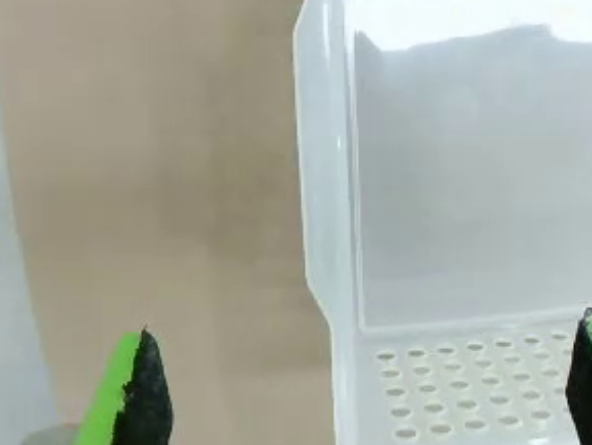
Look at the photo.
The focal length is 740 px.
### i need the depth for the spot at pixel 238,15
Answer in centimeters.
26.0 cm

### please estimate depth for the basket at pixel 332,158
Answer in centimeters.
20.1 cm

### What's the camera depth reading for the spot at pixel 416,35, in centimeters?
26.3 cm

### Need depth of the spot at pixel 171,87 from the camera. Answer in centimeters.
26.8 cm

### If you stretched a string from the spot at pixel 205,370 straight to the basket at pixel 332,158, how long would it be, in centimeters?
14.0 cm

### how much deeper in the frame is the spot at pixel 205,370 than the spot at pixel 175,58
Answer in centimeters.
4.1 cm

